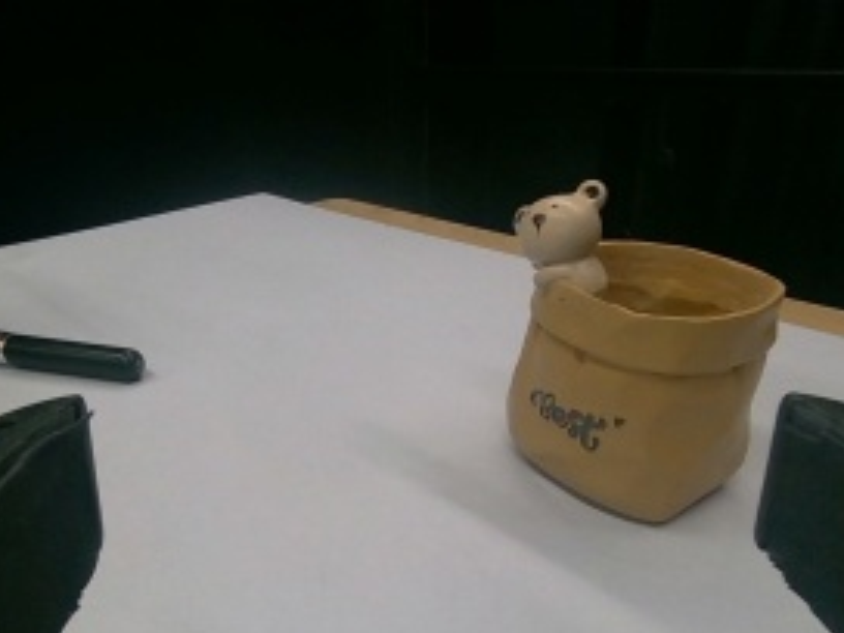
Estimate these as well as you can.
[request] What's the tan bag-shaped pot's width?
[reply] Roughly 75 millimetres.
